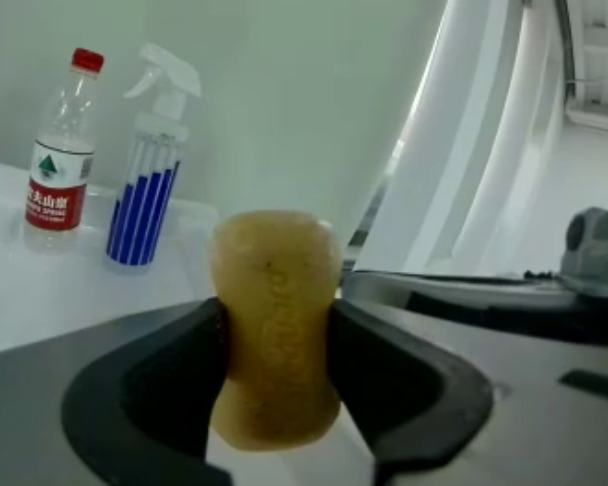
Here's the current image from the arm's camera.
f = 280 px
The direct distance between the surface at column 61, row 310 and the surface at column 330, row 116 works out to 795 mm.
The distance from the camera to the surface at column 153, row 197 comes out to 260 mm.
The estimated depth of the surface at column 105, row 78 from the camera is 386 mm.
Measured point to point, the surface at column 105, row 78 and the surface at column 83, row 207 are 308 mm apart.
